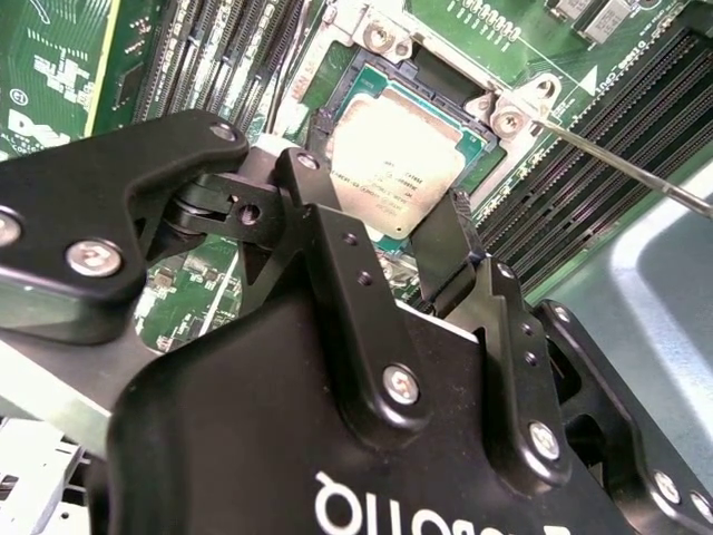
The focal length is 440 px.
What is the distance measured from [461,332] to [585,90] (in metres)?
0.087

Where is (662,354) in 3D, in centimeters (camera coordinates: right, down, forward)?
(9.5, 2.7, 13.4)

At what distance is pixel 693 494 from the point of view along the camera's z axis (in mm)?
87

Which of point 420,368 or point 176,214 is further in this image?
point 176,214

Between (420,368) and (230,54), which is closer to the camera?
(420,368)

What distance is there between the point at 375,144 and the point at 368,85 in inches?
0.69

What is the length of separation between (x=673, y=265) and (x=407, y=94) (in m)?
0.106

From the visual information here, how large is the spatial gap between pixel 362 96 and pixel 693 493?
0.398ft

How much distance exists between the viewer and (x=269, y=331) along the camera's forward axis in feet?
0.236

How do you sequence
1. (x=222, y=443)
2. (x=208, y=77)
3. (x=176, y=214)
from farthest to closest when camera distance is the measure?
(x=208, y=77) → (x=176, y=214) → (x=222, y=443)

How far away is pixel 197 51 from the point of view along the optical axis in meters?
0.125

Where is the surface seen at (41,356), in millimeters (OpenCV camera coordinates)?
(-43, 12, 60)

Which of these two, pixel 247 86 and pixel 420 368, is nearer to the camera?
pixel 420 368

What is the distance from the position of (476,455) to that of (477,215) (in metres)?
0.103

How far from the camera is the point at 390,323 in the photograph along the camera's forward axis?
0.253ft

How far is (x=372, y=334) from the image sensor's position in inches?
2.84

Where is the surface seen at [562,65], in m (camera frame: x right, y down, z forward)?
(0.060, -0.058, 0.126)

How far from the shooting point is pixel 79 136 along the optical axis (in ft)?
0.479

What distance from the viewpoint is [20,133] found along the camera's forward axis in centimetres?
14.6

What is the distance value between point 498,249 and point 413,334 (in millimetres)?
92

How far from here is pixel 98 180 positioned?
0.075 meters

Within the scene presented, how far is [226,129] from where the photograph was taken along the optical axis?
0.362 feet

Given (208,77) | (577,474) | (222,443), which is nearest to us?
(222,443)
